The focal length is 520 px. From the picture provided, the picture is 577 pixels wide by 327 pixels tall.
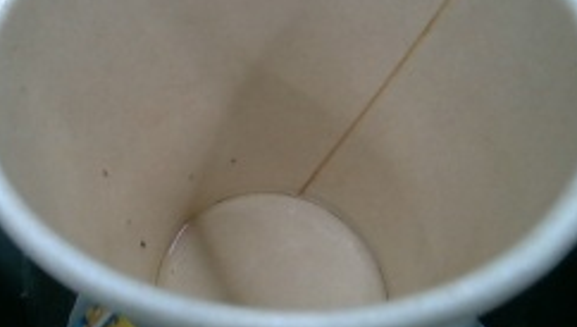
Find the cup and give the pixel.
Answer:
(284, 125)

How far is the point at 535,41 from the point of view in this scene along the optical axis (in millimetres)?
76

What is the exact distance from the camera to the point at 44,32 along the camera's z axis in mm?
72

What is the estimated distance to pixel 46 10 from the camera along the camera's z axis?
0.07 meters

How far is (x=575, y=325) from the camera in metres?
0.08

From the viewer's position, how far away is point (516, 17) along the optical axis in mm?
79
